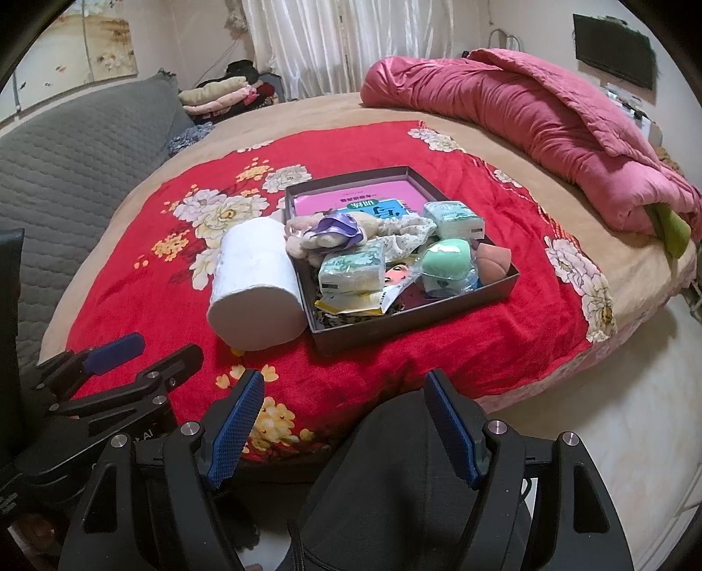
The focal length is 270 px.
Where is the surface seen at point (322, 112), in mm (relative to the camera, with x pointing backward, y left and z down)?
(-1007, 107, -847)

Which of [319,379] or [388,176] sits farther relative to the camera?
[388,176]

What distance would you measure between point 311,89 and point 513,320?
2976 mm

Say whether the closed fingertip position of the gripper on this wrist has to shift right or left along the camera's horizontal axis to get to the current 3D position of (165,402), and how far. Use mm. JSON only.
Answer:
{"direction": "left", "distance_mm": 78}

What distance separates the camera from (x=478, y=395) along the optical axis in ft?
0.836

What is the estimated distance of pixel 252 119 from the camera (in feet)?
3.886

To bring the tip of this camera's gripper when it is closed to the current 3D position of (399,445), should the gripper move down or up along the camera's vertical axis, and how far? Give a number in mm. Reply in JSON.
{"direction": "down", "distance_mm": 66}

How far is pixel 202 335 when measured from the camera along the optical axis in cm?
28.3

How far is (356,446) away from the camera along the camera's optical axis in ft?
0.635

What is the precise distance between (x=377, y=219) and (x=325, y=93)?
112.02 inches

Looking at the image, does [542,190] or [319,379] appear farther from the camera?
[542,190]

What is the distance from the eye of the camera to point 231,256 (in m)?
0.250

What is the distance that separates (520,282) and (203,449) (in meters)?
0.339

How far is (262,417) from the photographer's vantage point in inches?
9.15

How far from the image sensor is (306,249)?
10.62 inches

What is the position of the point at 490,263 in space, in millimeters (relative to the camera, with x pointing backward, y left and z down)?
(-243, -145, -37)

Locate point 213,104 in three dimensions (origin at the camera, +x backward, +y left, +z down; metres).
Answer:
(-1.371, 0.947, -1.391)

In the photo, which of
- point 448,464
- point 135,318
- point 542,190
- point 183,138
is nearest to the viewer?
point 448,464

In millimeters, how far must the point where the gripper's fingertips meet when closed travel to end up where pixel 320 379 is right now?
116

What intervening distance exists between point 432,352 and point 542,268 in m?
0.207

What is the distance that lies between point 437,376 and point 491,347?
167 mm

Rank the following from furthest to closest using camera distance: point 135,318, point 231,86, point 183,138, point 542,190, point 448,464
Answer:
point 231,86 > point 183,138 > point 542,190 > point 135,318 > point 448,464

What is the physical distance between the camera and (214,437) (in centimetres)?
6.9

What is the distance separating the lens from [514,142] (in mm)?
595

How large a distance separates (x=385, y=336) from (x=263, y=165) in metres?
0.569

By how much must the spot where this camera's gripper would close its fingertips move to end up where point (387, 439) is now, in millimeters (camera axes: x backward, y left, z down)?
(-53, -30, 67)

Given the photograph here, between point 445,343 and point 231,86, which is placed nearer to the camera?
point 445,343
